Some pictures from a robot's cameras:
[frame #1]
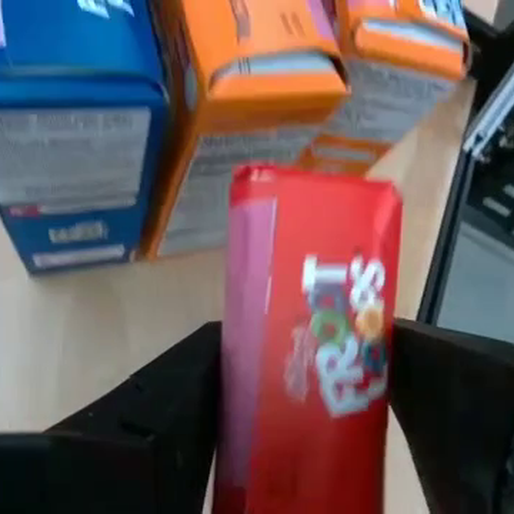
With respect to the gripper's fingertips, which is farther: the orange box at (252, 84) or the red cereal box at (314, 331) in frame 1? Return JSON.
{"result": "orange box"}

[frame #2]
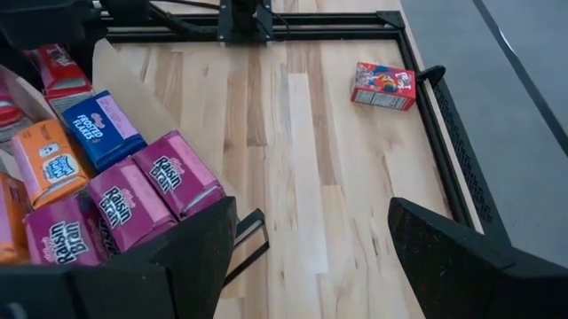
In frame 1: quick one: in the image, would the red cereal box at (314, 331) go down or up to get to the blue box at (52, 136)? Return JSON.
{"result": "up"}

